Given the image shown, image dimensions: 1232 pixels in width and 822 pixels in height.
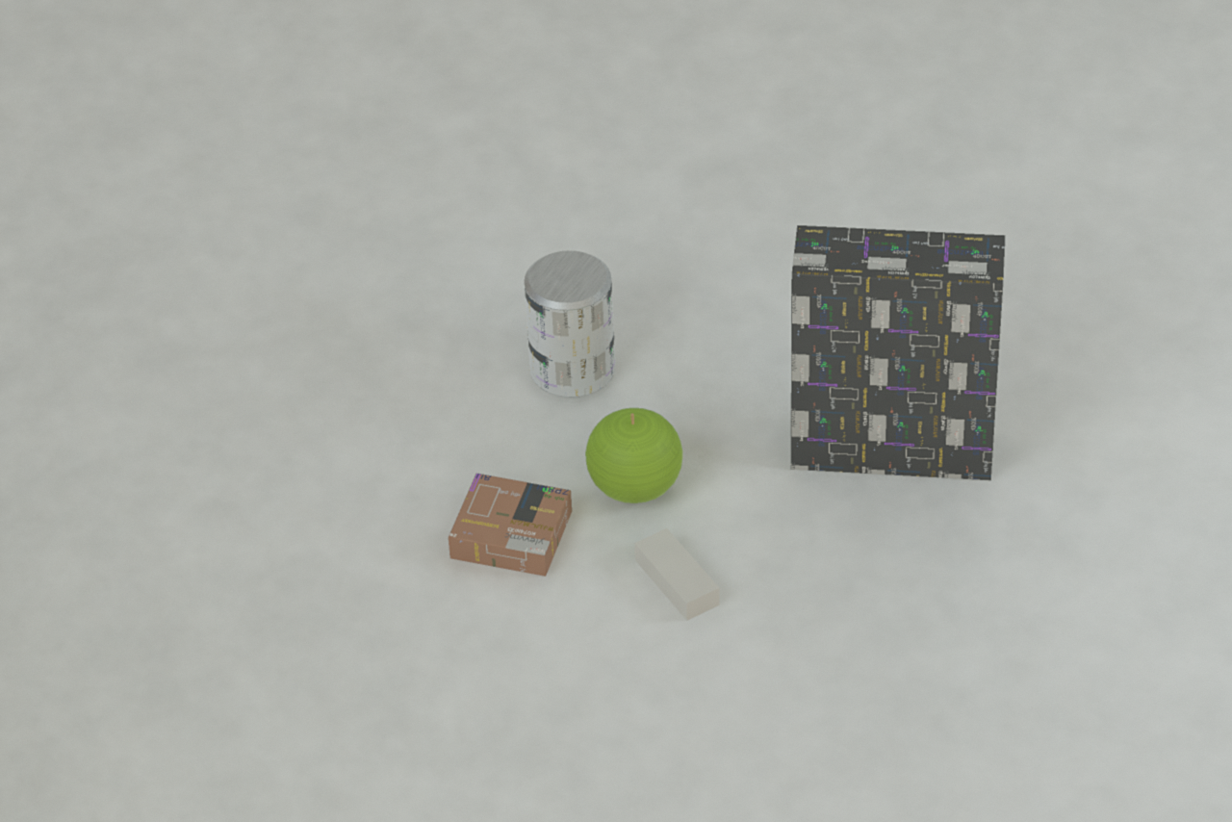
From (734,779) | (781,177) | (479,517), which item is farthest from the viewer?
(781,177)

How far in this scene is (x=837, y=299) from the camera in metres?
2.76

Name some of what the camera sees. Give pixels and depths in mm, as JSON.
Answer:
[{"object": "box", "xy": [510, 525], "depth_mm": 2828}]

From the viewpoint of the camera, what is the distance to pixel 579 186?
3.17 m

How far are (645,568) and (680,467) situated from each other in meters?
0.10

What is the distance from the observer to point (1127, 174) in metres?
3.16

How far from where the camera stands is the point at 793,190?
315.7 cm

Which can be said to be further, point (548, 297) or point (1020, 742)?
point (548, 297)

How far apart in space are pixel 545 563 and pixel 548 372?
0.21 m

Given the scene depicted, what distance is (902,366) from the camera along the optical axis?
2.80 meters

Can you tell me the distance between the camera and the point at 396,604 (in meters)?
2.81

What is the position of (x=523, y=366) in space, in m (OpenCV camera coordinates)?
(-0.081, -0.039, 3.002)

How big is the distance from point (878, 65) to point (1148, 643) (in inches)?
29.85

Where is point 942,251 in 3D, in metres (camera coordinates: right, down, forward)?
(0.260, -0.127, 2.760)

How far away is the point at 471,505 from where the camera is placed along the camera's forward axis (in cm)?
284.6

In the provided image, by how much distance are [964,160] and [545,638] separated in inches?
27.17

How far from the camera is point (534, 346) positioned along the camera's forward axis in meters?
2.95
